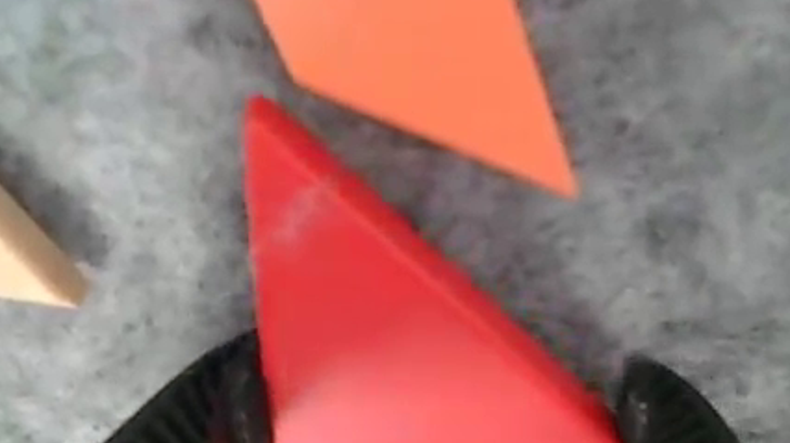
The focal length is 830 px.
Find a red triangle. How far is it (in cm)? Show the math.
Position in the image: (433, 436)
Edges: (269, 388), (554, 362)
Apparent span = √((554 − 269)² + (388 − 362)²) = 286 px
Actual span ≈ 3.8 cm
Distance = focal length × actual span / apparent span = 830 × 3.8 / 286 = 11.0 cm
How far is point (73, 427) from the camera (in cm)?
12.5
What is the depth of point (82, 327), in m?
0.12
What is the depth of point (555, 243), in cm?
11.0
